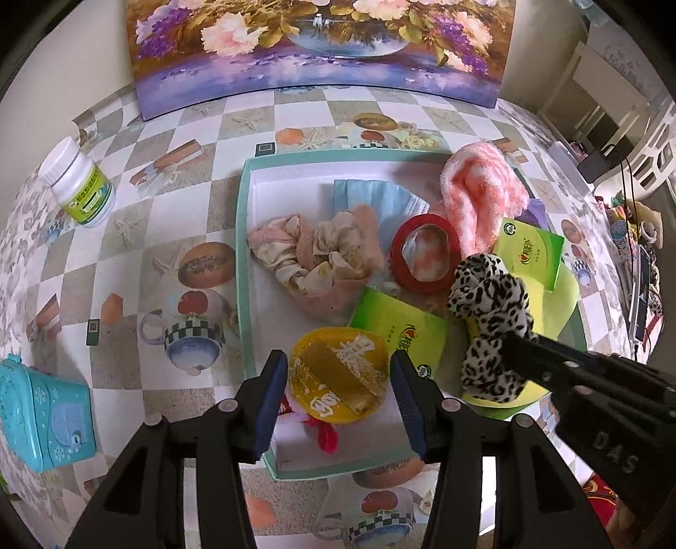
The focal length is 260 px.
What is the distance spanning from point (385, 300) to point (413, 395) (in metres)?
0.080

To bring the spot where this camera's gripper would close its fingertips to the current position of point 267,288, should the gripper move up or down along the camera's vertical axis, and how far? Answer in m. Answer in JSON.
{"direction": "up", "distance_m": 0.036}

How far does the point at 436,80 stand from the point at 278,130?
276mm

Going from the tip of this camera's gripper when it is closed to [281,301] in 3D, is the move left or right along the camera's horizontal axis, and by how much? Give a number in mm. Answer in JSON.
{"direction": "left", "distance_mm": 39}

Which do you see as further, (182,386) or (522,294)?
(182,386)

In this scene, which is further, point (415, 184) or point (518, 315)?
point (415, 184)

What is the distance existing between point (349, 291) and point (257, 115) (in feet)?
0.833

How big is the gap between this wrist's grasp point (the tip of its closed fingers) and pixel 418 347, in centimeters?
5.5

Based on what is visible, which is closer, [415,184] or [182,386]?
[182,386]

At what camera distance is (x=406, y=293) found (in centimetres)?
17.9

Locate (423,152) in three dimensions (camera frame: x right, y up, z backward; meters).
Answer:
(0.081, 0.129, -0.210)

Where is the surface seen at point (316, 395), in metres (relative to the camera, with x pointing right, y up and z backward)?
(-0.010, -0.051, -0.117)

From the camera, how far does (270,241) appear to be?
0.165 metres

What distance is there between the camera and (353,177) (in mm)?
222

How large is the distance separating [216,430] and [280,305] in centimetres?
12.0

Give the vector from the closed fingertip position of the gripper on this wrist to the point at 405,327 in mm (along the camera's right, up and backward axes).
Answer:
(42, 12, -23)

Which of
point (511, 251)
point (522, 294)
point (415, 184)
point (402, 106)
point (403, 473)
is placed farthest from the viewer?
point (402, 106)

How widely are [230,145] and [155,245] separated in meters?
0.132

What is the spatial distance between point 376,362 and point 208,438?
88mm

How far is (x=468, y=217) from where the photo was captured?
6.88 inches

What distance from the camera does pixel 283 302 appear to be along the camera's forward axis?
0.179 metres

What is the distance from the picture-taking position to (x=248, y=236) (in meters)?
0.172

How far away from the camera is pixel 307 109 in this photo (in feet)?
0.849

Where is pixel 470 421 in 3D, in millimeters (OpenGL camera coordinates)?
(41, -41, -65)

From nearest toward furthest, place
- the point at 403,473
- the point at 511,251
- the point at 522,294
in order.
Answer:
the point at 522,294 < the point at 403,473 < the point at 511,251

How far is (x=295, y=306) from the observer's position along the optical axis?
17.9 cm

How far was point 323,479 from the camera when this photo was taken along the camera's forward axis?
14.4 cm
